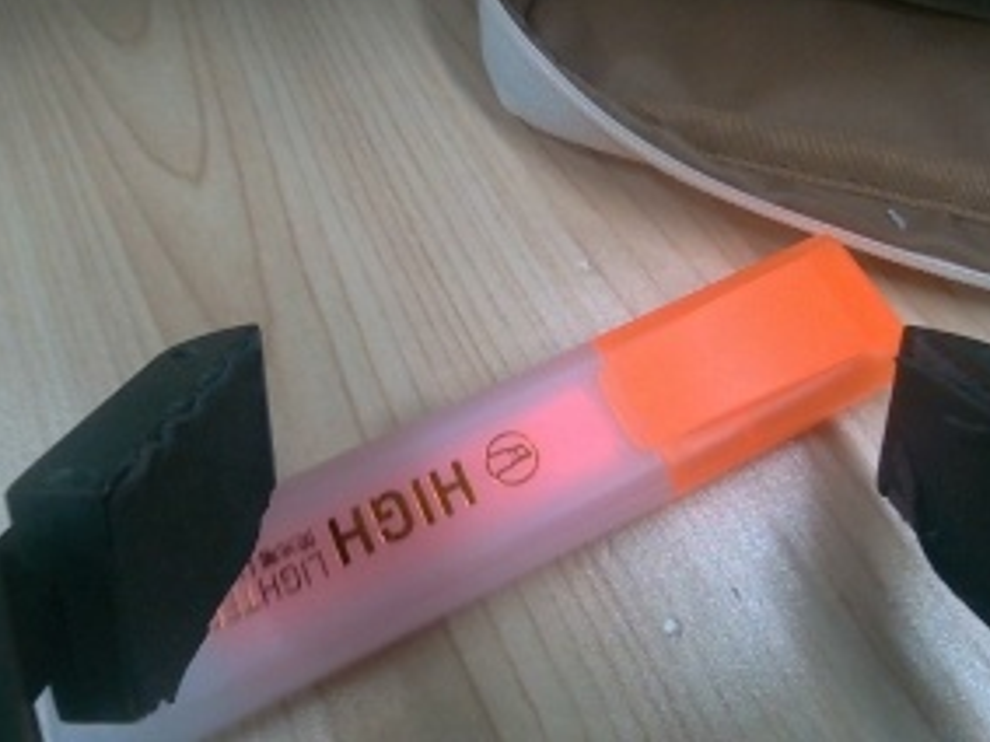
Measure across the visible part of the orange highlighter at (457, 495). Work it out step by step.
Actual size ≈ 2.3 cm
Edges: (421, 422), (501, 581)
Size in the image = √((501 - 421)² + (581 - 422)²) = 178 px
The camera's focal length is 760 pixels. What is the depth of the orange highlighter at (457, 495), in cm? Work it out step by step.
Depth = focal length × actual size / size in the image = 760 × 2.3 / 178 = 9.8 cm
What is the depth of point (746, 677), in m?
0.097
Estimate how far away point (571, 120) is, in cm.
12.3
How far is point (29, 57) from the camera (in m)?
0.151
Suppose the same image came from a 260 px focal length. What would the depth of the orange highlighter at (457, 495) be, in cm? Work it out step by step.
Depth = focal length × actual size / size in the image = 260 × 2.3 / 178 = 3.4 cm
